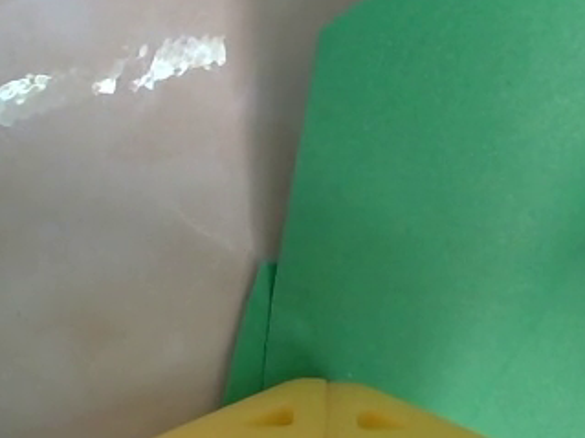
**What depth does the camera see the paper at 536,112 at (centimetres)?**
9.3 cm

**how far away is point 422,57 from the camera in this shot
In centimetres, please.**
8.8 cm

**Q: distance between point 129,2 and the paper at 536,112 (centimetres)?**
5.3 cm

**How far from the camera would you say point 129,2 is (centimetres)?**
7.7 cm

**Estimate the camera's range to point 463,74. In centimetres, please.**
8.9 cm

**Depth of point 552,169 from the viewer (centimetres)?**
9.7 cm

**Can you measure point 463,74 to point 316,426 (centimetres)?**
4.6 cm

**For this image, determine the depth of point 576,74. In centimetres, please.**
9.3 cm

